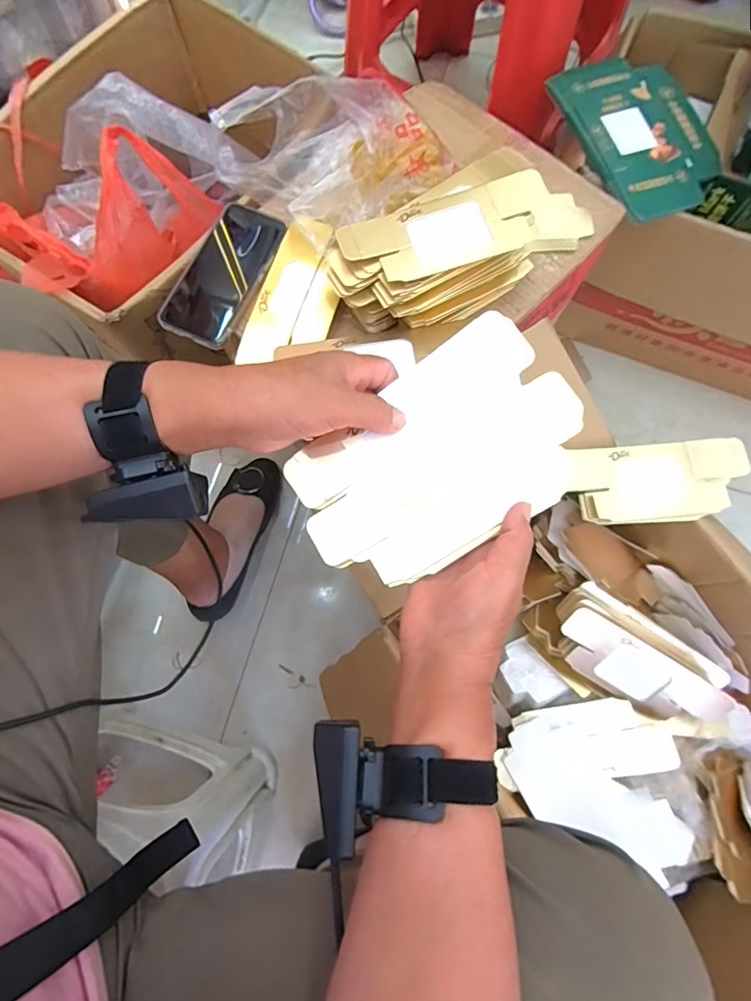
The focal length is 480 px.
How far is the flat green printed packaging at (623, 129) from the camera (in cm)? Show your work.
Endpoints: (599, 61), (684, 212)
Real span ≈ 20.6 cm
Span in the image = √((684 - 599)² + (212 - 61)²) = 173 px
Depth = focal length × real span / span in the image = 480 × 20.6 / 173 = 57.2 cm
